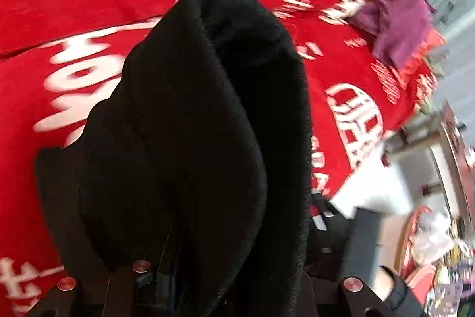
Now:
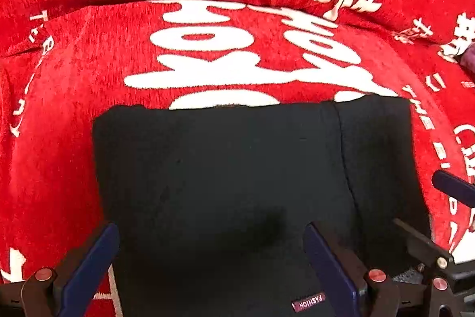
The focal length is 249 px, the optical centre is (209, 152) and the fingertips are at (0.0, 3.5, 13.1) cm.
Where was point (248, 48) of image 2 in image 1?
[119, 74]
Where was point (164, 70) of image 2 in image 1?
[59, 111]
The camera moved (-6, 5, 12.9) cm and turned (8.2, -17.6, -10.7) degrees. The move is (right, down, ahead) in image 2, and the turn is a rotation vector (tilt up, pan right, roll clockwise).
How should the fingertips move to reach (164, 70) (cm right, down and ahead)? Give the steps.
Match in image 1: (59, 111)
Lens distortion: too large to triangulate
Depth: about 27.0 cm
Right of the camera: about -5.2 cm
Down from the camera: about -9.3 cm
From the fingertips = (right, down, depth) - fingertips = (-5.2, -9.3, 27.0) - (0.0, 3.5, 13.1) = (-5.2, -12.8, 13.9) cm
If I closed now, would that point be between the fingertips? no
